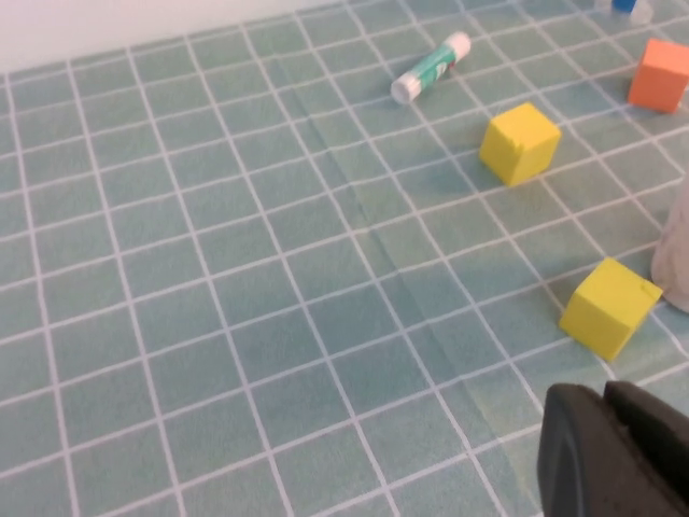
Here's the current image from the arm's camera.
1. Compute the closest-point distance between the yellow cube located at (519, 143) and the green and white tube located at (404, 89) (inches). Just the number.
2.9
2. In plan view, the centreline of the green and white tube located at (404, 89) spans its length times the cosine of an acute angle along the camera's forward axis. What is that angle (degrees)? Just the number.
42
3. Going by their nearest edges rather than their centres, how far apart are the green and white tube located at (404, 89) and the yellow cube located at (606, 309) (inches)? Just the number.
8.1
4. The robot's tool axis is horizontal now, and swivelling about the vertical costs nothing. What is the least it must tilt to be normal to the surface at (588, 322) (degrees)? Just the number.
0
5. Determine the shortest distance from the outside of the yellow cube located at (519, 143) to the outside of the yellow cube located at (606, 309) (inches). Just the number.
3.9
